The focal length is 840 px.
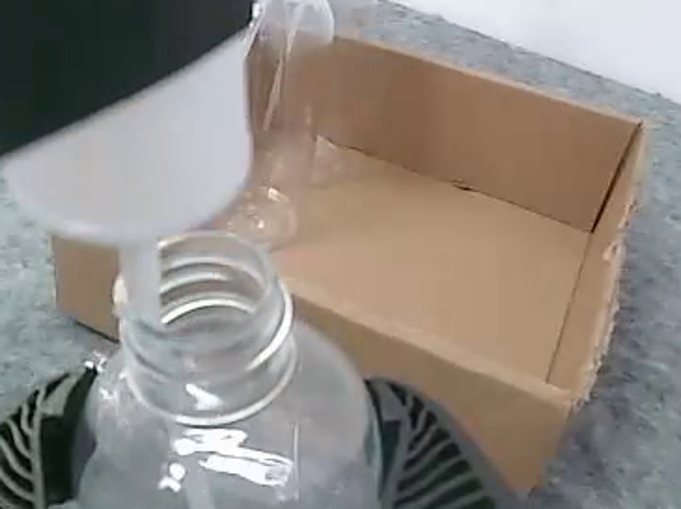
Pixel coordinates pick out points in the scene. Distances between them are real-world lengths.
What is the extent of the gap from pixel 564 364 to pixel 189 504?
0.573ft

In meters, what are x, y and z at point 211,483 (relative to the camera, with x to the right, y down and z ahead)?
(-0.017, 0.030, 0.110)

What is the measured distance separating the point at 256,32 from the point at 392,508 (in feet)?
0.640

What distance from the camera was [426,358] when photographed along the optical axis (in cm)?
21.4

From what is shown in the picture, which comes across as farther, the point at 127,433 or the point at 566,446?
the point at 566,446

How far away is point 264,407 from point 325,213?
227 millimetres

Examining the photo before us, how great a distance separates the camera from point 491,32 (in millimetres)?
484

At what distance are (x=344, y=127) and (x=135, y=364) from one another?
10.51 inches

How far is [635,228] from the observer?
0.362 meters

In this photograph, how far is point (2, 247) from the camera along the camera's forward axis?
293mm

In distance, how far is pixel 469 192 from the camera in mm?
358

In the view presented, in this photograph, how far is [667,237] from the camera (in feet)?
1.181

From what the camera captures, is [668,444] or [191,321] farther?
[668,444]

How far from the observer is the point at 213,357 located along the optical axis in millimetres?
107

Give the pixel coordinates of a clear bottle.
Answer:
[226,481]

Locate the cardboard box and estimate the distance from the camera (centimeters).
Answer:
[467, 258], 32.7 centimeters

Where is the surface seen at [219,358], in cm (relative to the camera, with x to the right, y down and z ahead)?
(-1.6, 1.3, 10.7)

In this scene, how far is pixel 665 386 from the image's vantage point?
0.968 feet
